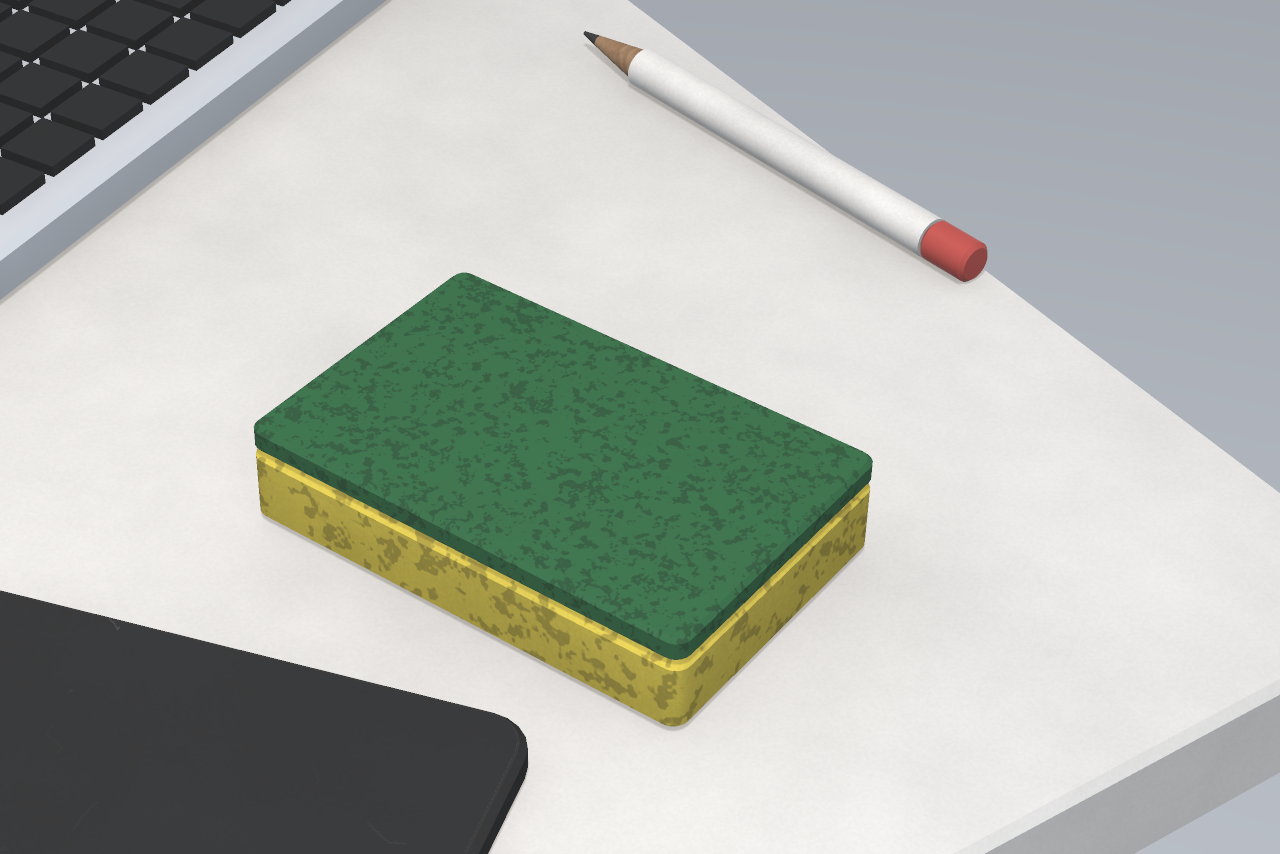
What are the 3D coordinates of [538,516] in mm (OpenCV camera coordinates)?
(-20, 18, 548)

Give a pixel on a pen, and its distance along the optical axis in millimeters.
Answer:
(799,160), 681 millimeters

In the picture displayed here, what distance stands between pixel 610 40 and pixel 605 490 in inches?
8.13

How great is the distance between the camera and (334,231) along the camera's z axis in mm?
668

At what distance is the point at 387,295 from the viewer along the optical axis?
25.50 inches

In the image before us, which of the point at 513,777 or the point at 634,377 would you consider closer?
the point at 513,777

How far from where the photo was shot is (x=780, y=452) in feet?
1.856

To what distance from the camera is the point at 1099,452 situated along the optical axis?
0.608 m

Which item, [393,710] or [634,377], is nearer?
[393,710]

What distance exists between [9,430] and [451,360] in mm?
102

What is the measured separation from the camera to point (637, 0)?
6.958 feet

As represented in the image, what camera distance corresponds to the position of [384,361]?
58.7 cm

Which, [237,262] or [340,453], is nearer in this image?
[340,453]

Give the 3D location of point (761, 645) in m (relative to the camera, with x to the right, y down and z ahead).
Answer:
(0.025, 0.044, 0.553)

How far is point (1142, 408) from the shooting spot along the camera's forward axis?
24.44 inches

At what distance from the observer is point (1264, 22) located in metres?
2.118

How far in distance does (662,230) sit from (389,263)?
0.068 metres

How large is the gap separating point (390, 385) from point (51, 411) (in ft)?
0.276
